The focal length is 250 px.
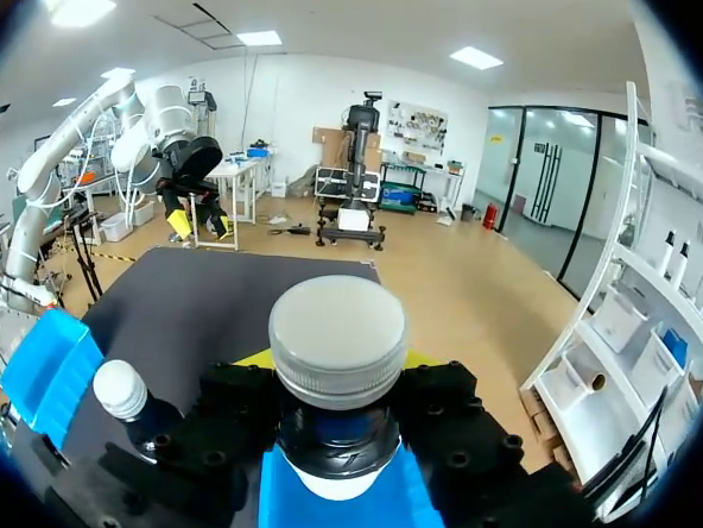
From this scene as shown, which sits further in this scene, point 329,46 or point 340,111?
point 340,111

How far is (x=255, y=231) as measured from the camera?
269.3cm

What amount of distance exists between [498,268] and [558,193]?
4.892 ft

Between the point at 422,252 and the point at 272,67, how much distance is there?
12.657ft

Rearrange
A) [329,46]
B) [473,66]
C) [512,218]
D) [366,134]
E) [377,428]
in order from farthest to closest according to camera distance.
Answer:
[512,218] → [329,46] → [473,66] → [366,134] → [377,428]

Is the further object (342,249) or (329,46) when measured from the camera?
(329,46)

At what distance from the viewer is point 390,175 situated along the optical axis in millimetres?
4094

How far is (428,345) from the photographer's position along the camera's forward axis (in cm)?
153.4

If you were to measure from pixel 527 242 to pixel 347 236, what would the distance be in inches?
109.33

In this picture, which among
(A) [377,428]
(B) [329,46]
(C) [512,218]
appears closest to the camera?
(A) [377,428]

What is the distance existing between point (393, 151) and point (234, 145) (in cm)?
281.7

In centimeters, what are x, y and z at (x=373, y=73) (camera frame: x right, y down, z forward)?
(38.1, -322.3, 334.7)

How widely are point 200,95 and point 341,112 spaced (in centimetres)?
240.4

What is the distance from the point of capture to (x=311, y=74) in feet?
10.760

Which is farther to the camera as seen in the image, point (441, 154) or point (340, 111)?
point (441, 154)

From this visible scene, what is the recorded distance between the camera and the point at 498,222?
12.436 ft

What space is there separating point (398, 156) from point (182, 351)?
4419mm

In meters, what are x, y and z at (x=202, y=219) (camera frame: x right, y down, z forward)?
(-1.644, -0.481, 2.395)

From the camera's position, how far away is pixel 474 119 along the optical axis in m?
3.772

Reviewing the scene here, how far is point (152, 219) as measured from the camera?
247.5cm

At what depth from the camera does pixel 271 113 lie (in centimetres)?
352.6

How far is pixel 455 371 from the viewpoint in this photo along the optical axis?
80mm

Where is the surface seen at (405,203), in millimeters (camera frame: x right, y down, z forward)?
(901, -996, 4041)
